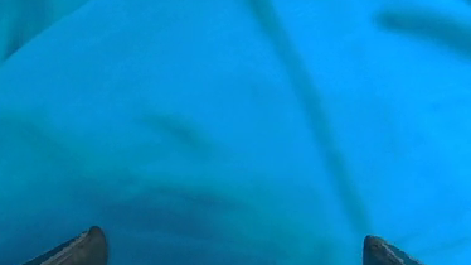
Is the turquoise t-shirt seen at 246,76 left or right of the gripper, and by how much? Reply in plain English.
3 mm to the right to line up with the turquoise t-shirt seen at 246,76.
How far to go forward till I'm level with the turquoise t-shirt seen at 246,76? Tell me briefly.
69 mm or so.
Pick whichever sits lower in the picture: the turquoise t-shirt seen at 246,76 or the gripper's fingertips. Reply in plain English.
The gripper's fingertips are lower in the picture.
